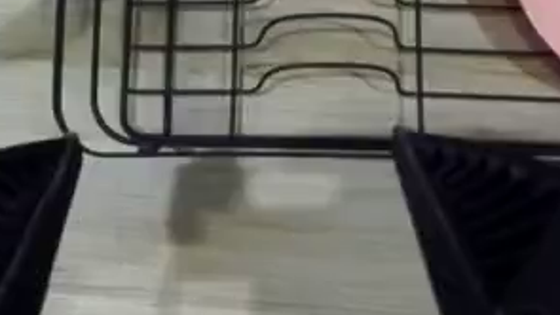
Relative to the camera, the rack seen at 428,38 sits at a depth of 43.1 cm.
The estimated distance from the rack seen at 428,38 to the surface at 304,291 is 17.0 cm.
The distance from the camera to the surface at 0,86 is 41.7 cm.
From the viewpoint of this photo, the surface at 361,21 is 43.0 cm away.
